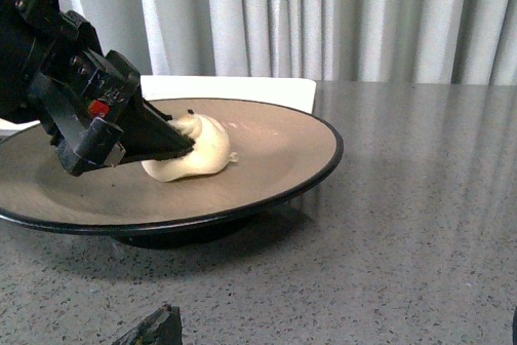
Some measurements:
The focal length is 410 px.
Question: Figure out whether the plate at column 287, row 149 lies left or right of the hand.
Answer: Left

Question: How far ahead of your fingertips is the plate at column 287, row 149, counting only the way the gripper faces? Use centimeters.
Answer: 21.7 centimeters

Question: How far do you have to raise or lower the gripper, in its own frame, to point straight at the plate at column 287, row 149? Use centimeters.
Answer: Down 3.3 centimeters

